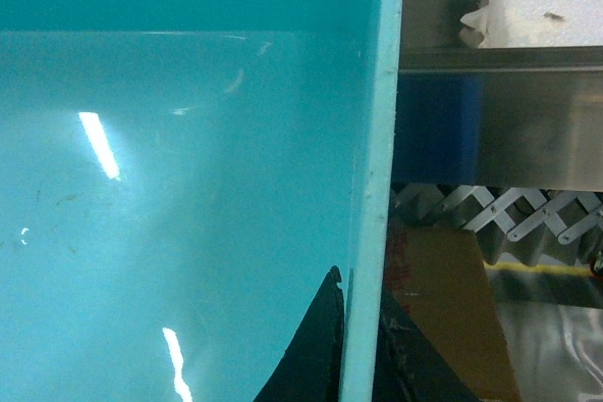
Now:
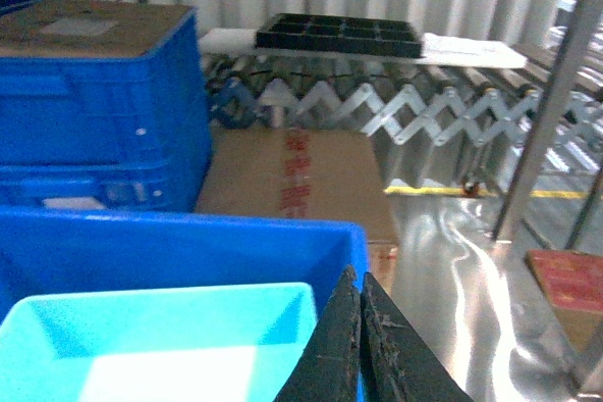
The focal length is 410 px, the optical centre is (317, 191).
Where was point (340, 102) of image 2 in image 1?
[443, 196]
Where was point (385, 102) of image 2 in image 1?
[497, 195]
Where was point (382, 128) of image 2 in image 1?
[492, 223]
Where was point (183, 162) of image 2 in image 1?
hidden
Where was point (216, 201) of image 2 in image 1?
hidden
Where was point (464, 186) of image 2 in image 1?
[592, 266]
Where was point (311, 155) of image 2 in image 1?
[409, 263]
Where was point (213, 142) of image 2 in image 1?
hidden
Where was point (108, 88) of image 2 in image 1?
hidden
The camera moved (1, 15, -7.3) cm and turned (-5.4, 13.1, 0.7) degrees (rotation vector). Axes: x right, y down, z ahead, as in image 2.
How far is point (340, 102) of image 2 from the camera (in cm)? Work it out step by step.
In image 1: (443, 196)
Lens distortion: small
With the camera's turn undone = (443, 196) rotated by (5.4, -13.1, -0.7) degrees = (346, 157)
Parallax in y = 157 - 102 = 55 px
Pixels from centre = 157 - 191 = -34 px
Depth = (focal length · move down - pixels from centre · move ahead) / parallax = (410 · 15 - (-34) · (-7.3)) / 55 = (6150 - 248.2) / 55 = 5901.8 / 55 = 107.3 cm
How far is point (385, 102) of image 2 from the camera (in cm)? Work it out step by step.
In image 1: (497, 195)
Lens distortion: small
With the camera's turn undone = (497, 195) rotated by (5.4, -13.1, -0.7) degrees = (394, 156)
Parallax in y = 156 - 102 = 54 px
Pixels from centre = 156 - 191 = -35 px
Depth = (focal length · move down - pixels from centre · move ahead) / parallax = (410 · 15 - (-35) · (-7.3)) / 54 = (6150 - 255.5) / 54 = 5894.5 / 54 = 109.2 cm
